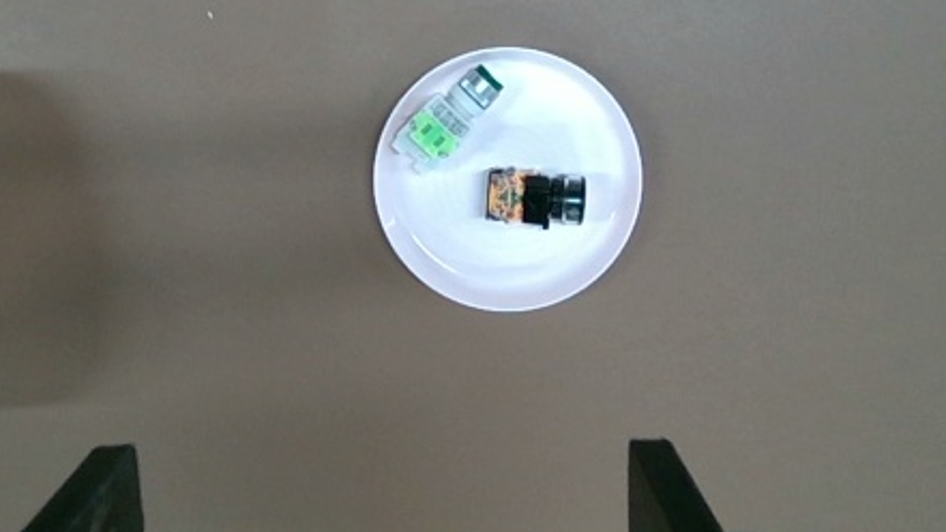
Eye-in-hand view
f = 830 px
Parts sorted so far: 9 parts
Estimate how much forward motion is left before the fingertips draw even with the orange switch at column 535, row 202. Measure in centimetres. Round it. Write numbers in words.
Answer:
forty centimetres
The plate at column 490, row 269 — how far ahead of the fingertips along the approach axis, in centimetres? Round it. Write numbers in words.
Answer:
forty-three centimetres
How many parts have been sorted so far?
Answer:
So far, 9 parts have been sorted.
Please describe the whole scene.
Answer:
A round white plate sits on a plain brownish-grey surface, with two small parts that look like push-button switches lying on it. One is clear and bright green with a dark green end, and the other is black and orange. Two dark gripper fingers show at the bottom edge, and a soft shadow falls on the left.
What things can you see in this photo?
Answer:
There is a round white plate, a clear and green part, a black and orange part, and two dark gripper fingers.
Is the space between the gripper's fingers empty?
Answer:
Yes, nothing is held between the fingers.
